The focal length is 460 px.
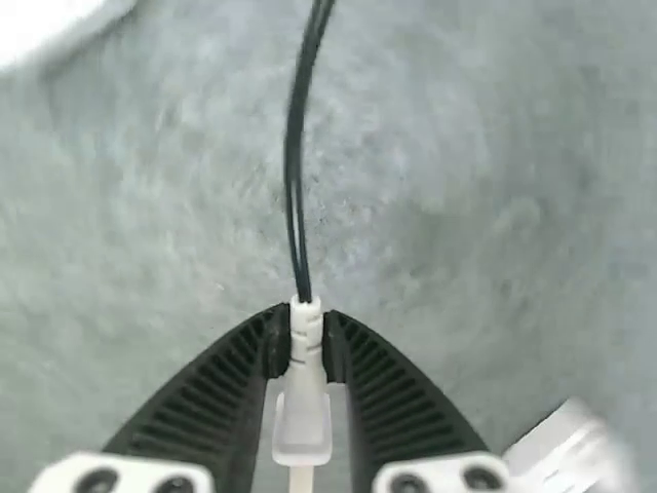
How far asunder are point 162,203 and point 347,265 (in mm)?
80

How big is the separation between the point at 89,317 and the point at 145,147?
0.073 metres

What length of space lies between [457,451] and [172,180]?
14.8 cm

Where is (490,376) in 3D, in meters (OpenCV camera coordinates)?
(0.072, 0.061, 0.220)

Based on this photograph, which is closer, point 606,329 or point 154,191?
point 154,191

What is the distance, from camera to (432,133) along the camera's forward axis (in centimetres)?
19.3

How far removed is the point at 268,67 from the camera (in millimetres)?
179

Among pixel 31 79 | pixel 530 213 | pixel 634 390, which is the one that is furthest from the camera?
pixel 634 390

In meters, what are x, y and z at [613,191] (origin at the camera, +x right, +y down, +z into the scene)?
(0.124, -0.025, 0.209)

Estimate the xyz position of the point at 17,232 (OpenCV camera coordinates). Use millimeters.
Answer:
(-124, -6, 180)

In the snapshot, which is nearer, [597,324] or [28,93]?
[28,93]

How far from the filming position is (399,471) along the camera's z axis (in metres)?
0.075

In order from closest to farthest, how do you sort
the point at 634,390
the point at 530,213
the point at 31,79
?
the point at 31,79 → the point at 530,213 → the point at 634,390

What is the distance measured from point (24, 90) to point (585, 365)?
0.877 feet

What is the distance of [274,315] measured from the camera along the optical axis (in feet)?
0.401

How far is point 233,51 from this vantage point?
17.6cm

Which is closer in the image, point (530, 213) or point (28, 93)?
point (28, 93)

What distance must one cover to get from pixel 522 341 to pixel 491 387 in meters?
0.026

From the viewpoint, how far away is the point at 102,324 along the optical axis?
191mm

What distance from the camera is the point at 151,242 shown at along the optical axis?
0.614 feet

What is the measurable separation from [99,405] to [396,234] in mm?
147

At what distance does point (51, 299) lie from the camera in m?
0.187

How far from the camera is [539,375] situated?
0.733 ft
